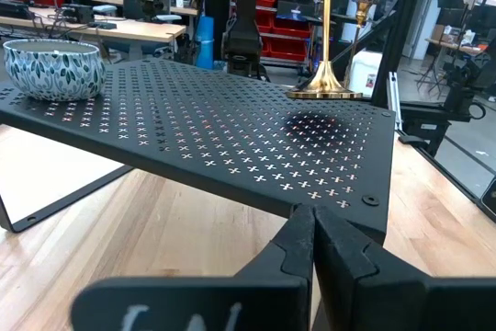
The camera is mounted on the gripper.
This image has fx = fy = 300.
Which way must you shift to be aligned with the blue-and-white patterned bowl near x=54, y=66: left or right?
left
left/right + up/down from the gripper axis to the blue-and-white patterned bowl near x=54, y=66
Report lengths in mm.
left 175 mm / up 52 mm
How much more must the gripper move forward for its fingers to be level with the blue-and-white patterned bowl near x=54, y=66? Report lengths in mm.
approximately 122 mm
